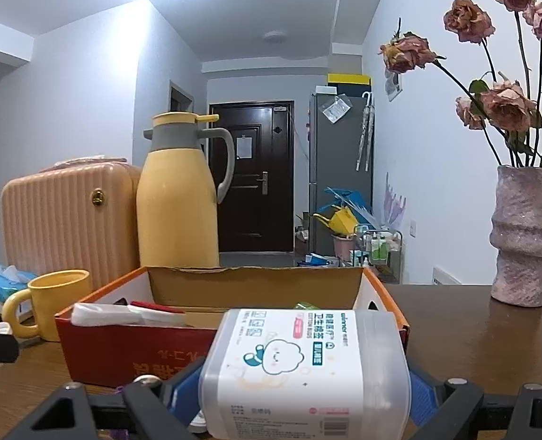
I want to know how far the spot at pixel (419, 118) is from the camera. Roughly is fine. Along the camera's viewing axis, the spot at pixel (419, 118) is 175 cm out.
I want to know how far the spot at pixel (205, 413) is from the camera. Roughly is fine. Along the camera's viewing axis, the spot at pixel (205, 413) is 11 cm out.
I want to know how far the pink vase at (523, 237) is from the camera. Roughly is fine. Along the camera's viewing axis, the pink vase at (523, 237) is 47 cm out.
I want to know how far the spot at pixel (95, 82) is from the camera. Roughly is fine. Along the camera's viewing axis, the spot at pixel (95, 82) is 269 cm out.
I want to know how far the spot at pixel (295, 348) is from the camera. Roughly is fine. Along the camera's viewing axis, the spot at pixel (295, 348) is 12 cm out.
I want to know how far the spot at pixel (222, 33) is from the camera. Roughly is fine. Along the camera's viewing axis, the spot at pixel (222, 33) is 364 cm out.
